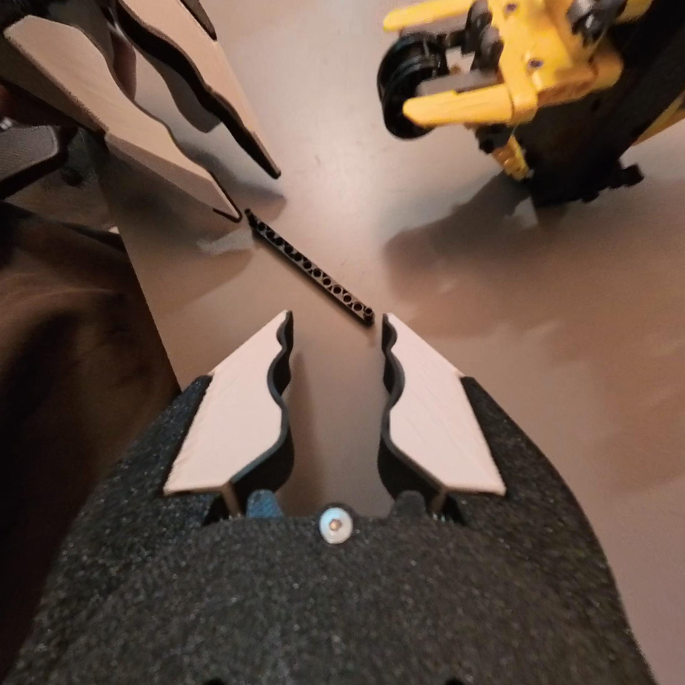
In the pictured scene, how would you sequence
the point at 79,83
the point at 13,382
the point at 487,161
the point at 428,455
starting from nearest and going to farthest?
the point at 428,455 → the point at 79,83 → the point at 13,382 → the point at 487,161

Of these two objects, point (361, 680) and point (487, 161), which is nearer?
point (361, 680)

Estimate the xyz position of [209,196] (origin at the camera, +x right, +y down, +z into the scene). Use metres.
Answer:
(-0.074, -0.081, 0.159)

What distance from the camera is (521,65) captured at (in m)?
0.11

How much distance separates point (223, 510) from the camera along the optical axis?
0.06 m

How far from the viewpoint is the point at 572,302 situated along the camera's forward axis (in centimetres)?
16.2

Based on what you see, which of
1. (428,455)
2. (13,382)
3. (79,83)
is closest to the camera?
(428,455)

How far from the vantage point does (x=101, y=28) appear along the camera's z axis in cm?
14.4

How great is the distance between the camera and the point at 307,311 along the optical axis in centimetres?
17.4

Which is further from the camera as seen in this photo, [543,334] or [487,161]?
[487,161]

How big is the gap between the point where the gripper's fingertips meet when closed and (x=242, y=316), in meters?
0.07

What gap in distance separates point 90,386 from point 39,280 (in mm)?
78

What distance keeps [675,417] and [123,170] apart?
369mm

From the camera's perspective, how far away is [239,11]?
9.04 inches

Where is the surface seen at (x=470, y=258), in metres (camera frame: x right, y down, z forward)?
(0.077, -0.050, 0.172)

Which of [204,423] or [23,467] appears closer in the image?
[204,423]

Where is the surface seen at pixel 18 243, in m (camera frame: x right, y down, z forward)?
(-0.216, -0.066, 0.192)

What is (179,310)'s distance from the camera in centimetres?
18.1

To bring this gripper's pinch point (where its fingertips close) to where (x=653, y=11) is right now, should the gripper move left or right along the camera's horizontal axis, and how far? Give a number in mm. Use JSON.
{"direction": "right", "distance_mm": 103}

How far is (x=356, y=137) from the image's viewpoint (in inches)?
7.74

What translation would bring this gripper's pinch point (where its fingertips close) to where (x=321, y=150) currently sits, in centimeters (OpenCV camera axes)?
(-1.5, -11.7, 4.4)

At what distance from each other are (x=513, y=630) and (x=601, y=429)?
15.3 centimetres

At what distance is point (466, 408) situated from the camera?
0.08 metres

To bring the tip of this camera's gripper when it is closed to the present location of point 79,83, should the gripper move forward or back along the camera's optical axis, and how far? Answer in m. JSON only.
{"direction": "back", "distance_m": 0.029}

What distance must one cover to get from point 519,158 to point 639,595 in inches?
8.77

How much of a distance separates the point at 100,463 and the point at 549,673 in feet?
0.68

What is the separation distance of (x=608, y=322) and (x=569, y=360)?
0.03 meters
